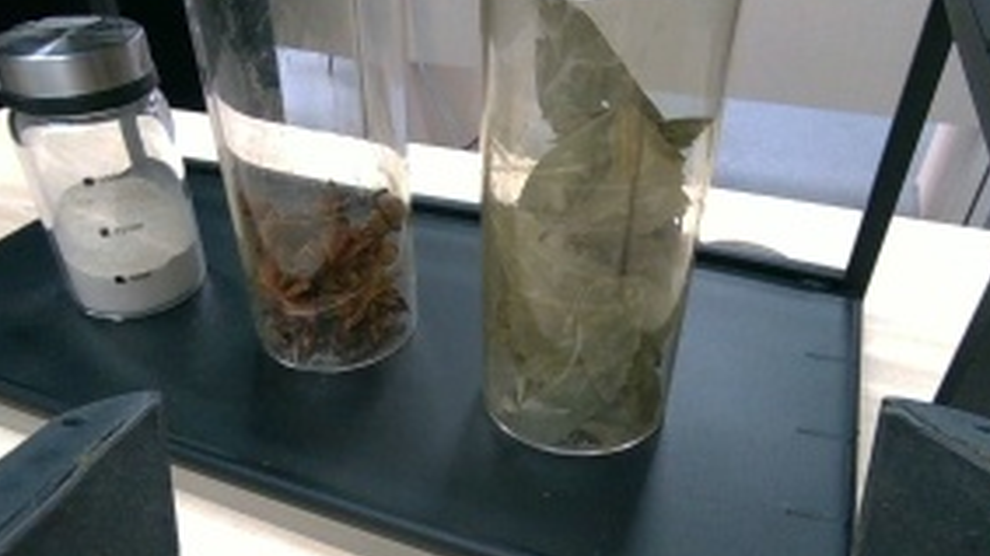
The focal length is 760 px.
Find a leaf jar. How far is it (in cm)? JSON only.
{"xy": [606, 26], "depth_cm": 17.0}
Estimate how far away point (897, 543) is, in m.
0.089
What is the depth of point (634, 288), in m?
0.211
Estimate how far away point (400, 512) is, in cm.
22.6
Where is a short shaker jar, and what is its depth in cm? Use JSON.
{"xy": [71, 64], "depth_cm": 25.9}
